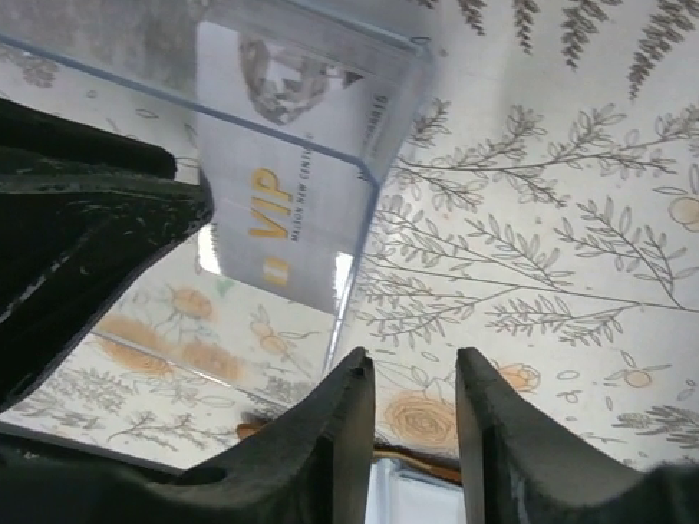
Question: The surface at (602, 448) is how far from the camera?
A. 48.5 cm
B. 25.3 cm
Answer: B. 25.3 cm

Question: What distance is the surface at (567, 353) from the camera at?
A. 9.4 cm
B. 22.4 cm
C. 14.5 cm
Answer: B. 22.4 cm

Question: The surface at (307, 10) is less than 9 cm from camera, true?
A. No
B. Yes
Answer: A. No

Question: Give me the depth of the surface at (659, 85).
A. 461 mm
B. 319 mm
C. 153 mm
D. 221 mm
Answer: C. 153 mm

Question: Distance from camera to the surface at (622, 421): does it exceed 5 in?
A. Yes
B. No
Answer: A. Yes

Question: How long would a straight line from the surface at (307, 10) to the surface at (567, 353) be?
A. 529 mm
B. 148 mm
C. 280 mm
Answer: B. 148 mm

